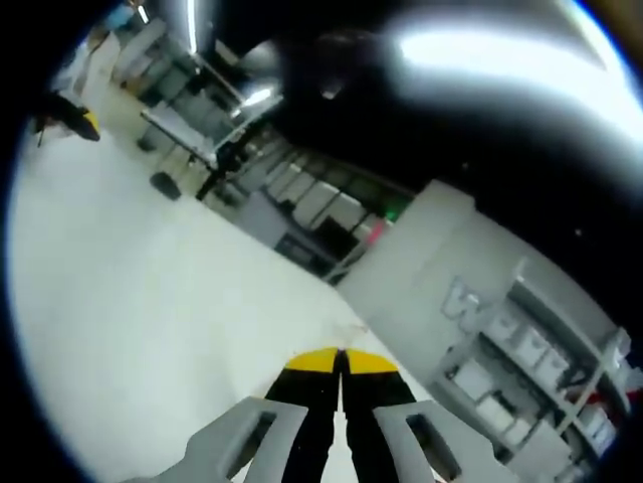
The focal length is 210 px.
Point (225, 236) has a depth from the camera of 51.8 cm.
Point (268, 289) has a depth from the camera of 48.0 cm.
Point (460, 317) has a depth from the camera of 226.9 cm.
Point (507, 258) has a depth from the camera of 220.5 cm.
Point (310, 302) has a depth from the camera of 64.3 cm.
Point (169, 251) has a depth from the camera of 26.4 cm.
